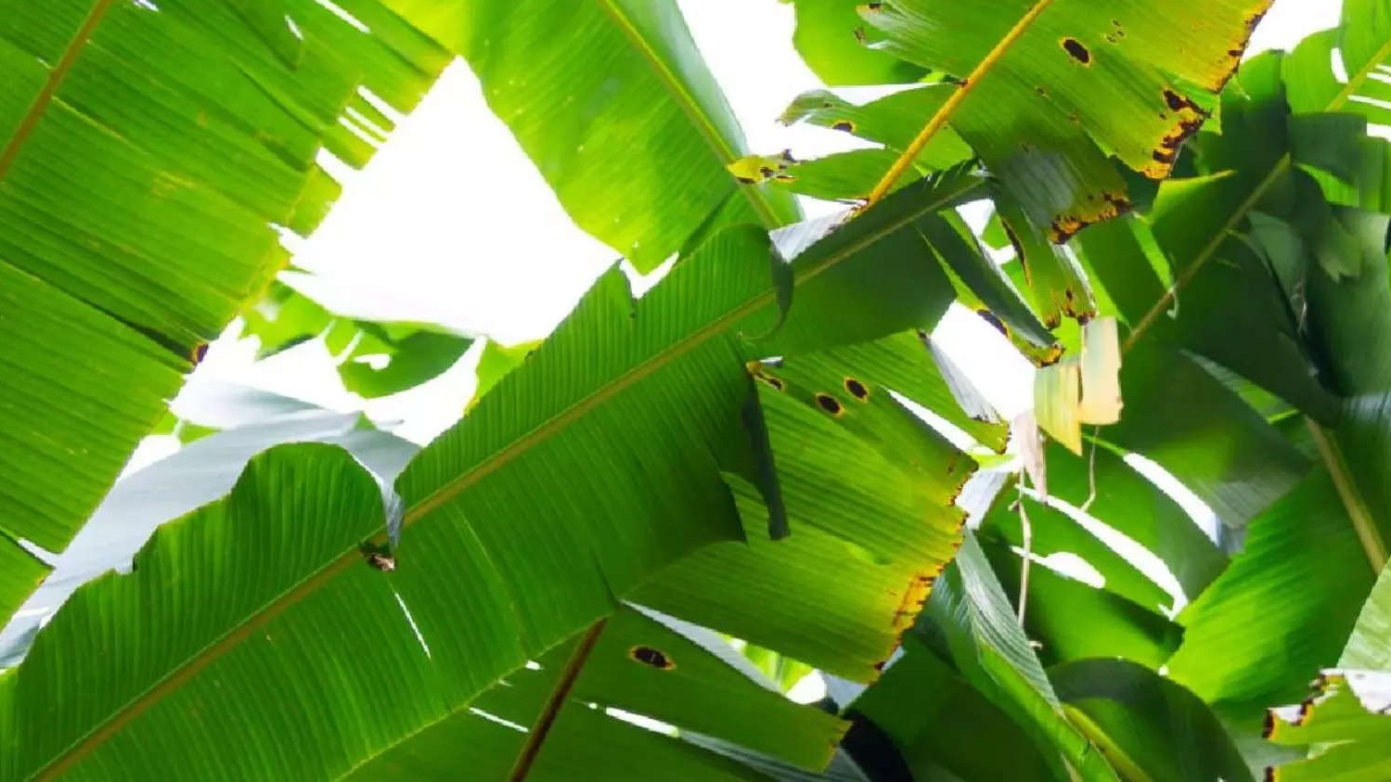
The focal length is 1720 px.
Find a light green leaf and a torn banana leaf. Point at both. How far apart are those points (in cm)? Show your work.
Light green leaf: pixel (604, 64), depth ≈ 293.4 cm
Torn banana leaf: pixel (604, 741), depth ≈ 234.6 cm
Difference across the image ≈ 99.9 cm
Depth difference = 293.4 − 234.6 = 58.8 cm
Total distance = √(difference across the image² + depth difference²) = √(99.9² + 58.8²) = 115.9 cm
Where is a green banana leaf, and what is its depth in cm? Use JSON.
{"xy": [538, 532], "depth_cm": 218.9}
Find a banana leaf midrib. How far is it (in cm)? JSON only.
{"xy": [460, 483], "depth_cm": 219.3}
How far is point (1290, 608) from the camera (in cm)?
287.5
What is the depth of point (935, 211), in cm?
221.3
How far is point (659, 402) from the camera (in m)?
2.212
